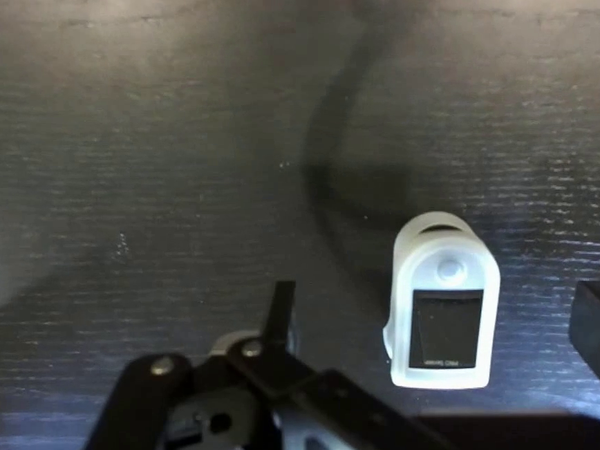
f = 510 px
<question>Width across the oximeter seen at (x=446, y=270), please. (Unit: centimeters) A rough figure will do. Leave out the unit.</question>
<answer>3</answer>
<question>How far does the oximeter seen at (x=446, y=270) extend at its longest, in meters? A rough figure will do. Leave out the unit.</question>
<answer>0.06</answer>
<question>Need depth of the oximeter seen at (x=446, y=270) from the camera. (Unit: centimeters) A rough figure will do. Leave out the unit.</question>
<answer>16</answer>
